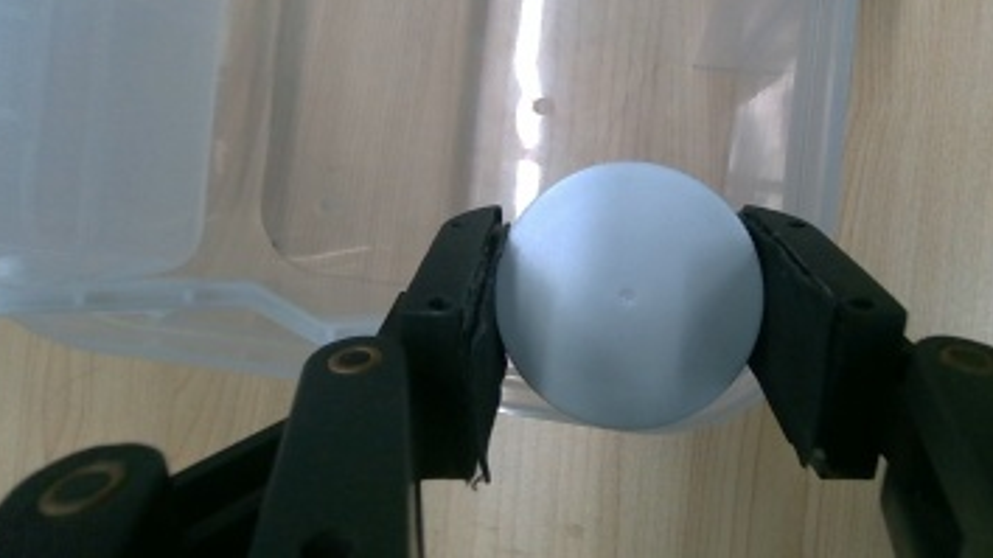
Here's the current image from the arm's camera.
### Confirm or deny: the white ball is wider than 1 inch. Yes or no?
Yes.

